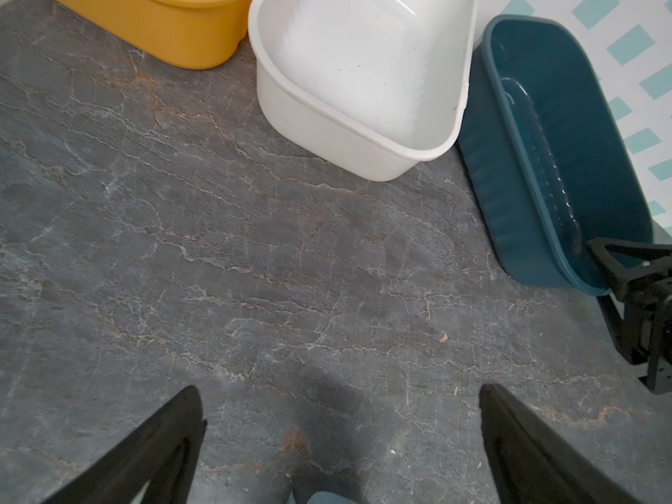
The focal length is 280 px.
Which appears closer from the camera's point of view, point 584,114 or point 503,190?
point 503,190

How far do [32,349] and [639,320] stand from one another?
39.0 centimetres

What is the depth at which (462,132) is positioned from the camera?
285 mm

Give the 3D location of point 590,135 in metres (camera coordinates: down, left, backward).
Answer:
(-0.119, -0.278, -0.303)

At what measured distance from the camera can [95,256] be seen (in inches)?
6.65

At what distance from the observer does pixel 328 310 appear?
0.211 metres

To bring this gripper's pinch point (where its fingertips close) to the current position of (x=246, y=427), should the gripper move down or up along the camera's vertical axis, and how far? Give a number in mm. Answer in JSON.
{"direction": "down", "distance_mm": 54}

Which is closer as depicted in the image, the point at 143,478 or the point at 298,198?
the point at 143,478

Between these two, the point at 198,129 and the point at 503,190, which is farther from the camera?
the point at 503,190

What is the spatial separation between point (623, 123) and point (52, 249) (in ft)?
2.012

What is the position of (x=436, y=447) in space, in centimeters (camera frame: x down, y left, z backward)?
(13.9, -7.6, -21.7)

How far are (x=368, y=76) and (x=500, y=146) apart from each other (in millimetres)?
140

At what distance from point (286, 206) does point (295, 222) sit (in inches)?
0.55

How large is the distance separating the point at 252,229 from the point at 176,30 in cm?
12.7

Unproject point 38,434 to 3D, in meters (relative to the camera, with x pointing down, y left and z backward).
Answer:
(0.086, 0.150, -0.145)

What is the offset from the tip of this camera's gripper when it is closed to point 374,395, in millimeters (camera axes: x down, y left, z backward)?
(51, -28, -113)

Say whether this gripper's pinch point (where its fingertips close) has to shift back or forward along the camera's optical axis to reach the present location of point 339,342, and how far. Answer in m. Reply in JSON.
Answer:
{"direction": "forward", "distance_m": 0.112}

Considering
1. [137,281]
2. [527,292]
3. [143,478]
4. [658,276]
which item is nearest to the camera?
[143,478]

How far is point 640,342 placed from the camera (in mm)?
217

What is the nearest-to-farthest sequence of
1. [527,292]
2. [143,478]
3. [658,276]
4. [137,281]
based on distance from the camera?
1. [143,478]
2. [137,281]
3. [658,276]
4. [527,292]

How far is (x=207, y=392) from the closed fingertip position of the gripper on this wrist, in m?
0.115

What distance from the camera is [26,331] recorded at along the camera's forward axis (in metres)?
0.152

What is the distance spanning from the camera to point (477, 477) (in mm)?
223

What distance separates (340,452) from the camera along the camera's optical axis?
19.3 cm

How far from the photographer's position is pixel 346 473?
191mm

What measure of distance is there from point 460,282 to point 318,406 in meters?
0.161

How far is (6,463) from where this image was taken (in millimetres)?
140
